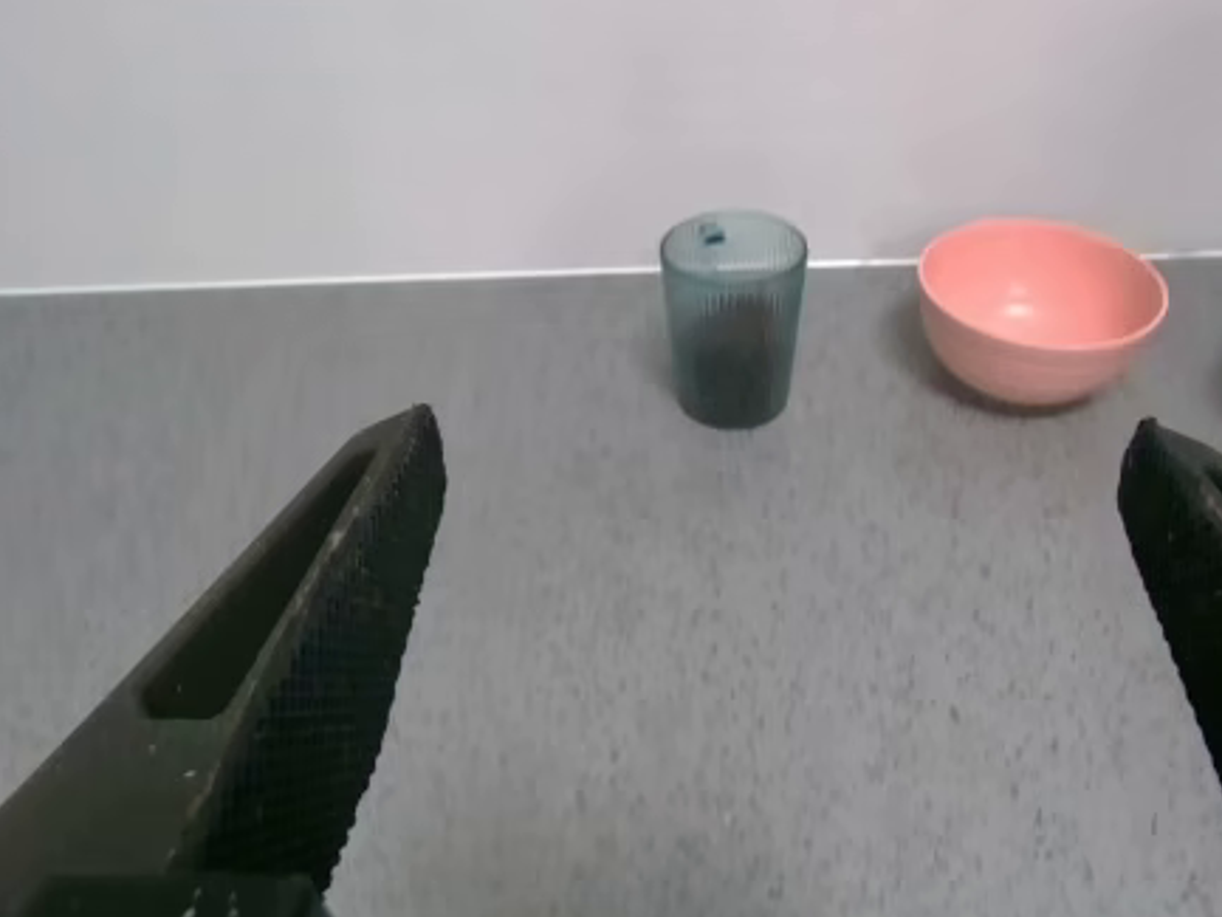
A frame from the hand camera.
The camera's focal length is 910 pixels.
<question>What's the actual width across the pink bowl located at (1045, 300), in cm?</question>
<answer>I'd estimate 14.1 centimetres.</answer>
